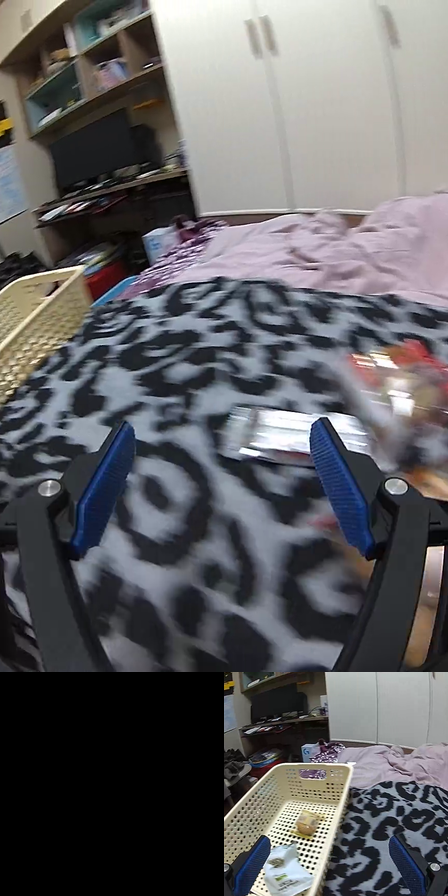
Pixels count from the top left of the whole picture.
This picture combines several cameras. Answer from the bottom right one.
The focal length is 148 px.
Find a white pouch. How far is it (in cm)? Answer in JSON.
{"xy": [287, 875], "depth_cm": 19.3}
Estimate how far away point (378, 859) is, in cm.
18.2
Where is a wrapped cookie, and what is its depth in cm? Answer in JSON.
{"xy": [307, 825], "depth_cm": 28.8}
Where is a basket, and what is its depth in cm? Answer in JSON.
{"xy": [292, 830], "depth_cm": 31.3}
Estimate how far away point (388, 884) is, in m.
0.148
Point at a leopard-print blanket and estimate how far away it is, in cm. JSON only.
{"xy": [389, 830], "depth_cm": 22.1}
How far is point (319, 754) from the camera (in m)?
1.292
